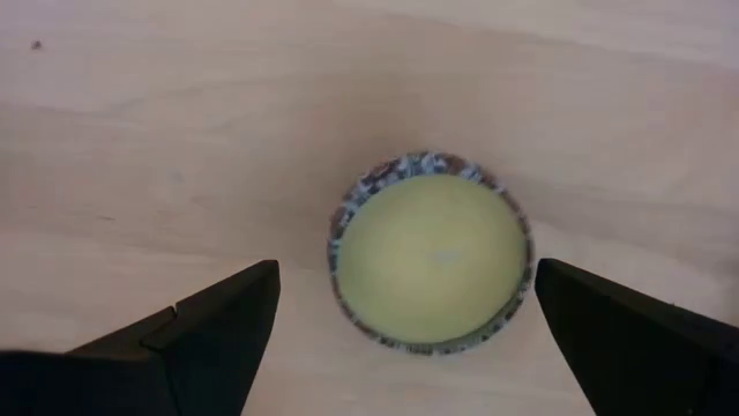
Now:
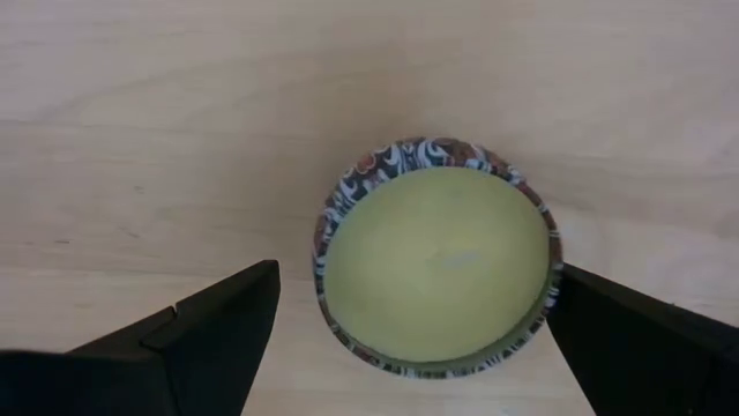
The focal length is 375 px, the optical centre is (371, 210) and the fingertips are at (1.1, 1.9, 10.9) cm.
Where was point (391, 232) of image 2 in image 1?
[394, 224]
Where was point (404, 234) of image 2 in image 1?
[405, 226]
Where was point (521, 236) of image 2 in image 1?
[501, 238]
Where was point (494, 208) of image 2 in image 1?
[480, 213]
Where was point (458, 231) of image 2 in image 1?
[451, 228]
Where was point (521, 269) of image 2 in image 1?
[500, 264]
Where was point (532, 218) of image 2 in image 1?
[512, 223]
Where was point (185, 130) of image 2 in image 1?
[224, 132]
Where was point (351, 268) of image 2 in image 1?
[361, 253]
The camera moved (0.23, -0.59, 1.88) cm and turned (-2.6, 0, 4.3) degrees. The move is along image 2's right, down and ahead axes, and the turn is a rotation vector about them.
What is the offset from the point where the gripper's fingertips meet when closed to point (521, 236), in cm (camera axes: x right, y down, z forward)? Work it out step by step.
In image 1: (501, 238)
Lens distortion: small
Without the rotation = (501, 238) rotated by (2.6, 0, -4.3) degrees = (502, 211)
Parallax in y = 211 − 236 = -25 px
Pixels from centre = 211 − 210 = 1 px
Depth = (focal length × move down − pixels from centre × move ahead) / parallax = (375 × (-0.59) − 1 × 1.88) / (-25) = (-221.25 − 1.88) / (-25) = -223.13 / (-25) = 8.9 cm
Right of the camera = (x − centre x) × depth / focal length = (521 − 371) × 8.9 / 375 = 3.6 cm
Down from the camera = (y − centre y) × depth / focal length = (236 − 210) × 8.9 / 375 = 0.6 cm
From the fingertips = (right, down, depth) − fingertips = (3.6, 0.6, 8.9) − (1.1, 1.9, 10.9) = (2.5, -1.3, -2.0) cm
Between the fingers? no
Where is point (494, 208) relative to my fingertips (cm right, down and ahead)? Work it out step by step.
In image 1: (480, 213)
Lens distortion: small
Without the rotation = (480, 213) rotated by (2.6, 0, -4.3) degrees = (479, 188)
Parallax in y = 188 − 208 = -20 px
Pixels from centre = 188 − 210 = -22 px
Depth = (focal length × move down − pixels from centre × move ahead) / parallax = (375 × (-0.59) − (-22) × 1.88) / (-20) = (-221.25 − (-41.36)) / (-20) = -179.89 / (-20) = 9.0 cm
Right of the camera = (x − centre x) × depth / focal length = (494 − 371) × 9.0 / 375 = 3.0 cm
Down from the camera = (y − centre y) × depth / focal length = (208 − 210) × 9.0 / 375 = 0.0 cm
From the fingertips = (right, down, depth) − fingertips = (3.0, 0.0, 9.0) − (1.1, 1.9, 10.9) = (1.9, -1.9, -1.9) cm
Between the fingers? no
